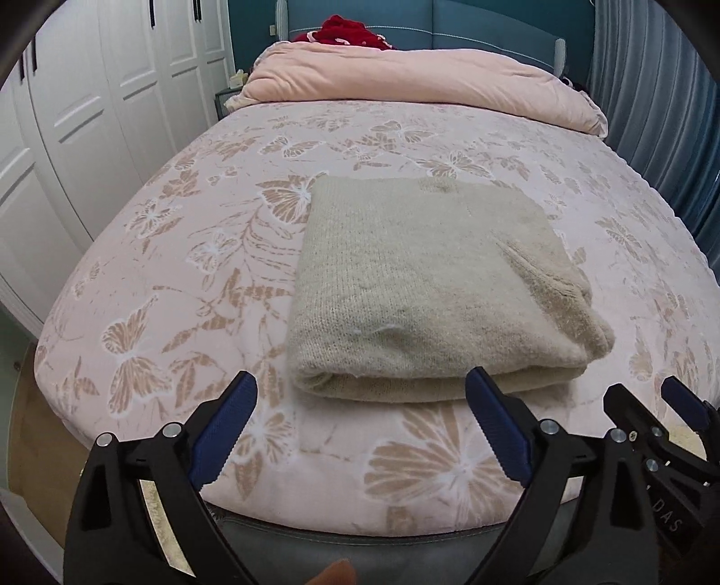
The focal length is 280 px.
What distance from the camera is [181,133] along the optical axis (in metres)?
1.148

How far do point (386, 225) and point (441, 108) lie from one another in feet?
2.658

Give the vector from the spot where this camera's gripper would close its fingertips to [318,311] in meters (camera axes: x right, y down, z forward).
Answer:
(-0.024, -0.023, 0.033)

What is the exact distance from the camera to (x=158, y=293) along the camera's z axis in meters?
0.255

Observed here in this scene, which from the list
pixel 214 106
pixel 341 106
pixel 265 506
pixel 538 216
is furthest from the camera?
pixel 214 106

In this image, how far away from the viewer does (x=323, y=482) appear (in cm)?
16.1

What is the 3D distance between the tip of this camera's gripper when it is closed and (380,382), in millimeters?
60

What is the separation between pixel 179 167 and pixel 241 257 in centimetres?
39.3

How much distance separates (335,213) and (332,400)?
0.529 ft

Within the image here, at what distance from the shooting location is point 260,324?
23.6 centimetres

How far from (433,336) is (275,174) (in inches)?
15.08

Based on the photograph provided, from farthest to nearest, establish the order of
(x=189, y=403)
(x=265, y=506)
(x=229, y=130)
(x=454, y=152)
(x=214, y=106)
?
(x=214, y=106), (x=229, y=130), (x=454, y=152), (x=189, y=403), (x=265, y=506)

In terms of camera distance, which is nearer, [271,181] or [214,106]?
[271,181]

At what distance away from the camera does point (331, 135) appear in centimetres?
53.6

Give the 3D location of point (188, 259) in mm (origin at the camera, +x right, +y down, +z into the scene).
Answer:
(-206, -39, 288)

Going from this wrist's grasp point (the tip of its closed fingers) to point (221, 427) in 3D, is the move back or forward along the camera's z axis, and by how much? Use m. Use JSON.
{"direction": "back", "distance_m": 0.054}

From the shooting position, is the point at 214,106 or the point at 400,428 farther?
the point at 214,106

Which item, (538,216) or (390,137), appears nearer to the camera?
(538,216)

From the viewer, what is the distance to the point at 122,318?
0.230 metres

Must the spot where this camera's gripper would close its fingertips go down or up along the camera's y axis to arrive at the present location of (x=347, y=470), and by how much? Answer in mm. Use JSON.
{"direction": "down", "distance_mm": 91}

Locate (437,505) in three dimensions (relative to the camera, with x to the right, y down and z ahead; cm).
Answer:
(5.7, 15.6, 15.3)

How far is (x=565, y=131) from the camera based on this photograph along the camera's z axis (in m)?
0.856

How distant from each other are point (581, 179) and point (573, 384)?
0.608 meters

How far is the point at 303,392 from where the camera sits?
199 mm

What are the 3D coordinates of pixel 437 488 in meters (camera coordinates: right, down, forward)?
(0.056, 0.143, 0.158)

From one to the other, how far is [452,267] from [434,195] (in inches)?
4.86

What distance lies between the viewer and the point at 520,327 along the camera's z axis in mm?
159
